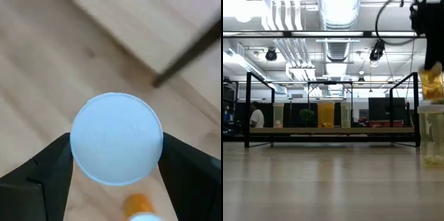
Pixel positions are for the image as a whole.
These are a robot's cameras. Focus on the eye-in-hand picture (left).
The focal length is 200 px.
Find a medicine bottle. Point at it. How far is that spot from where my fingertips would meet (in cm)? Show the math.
Where the fingertips would meet: at (120, 142), depth ≈ 10.9 cm
Medicine bottle: at (116, 146), depth ≈ 9.1 cm
Ahead = object depth - fingertip depth = 9.1 - 10.9 = -1.8 cm
Right of the fingertips ≈ -0.3 cm
Down from the fingertips ≈ -0.1 cm
Total distance = sqrt(ahead^2 + right^2 + down^2) = sqrt((-1.8)^2 + (-0.3)^2 + (-0.1)^2) = 1.8 cm
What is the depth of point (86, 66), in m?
0.265
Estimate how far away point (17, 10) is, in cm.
28.0
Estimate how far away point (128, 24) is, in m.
0.218
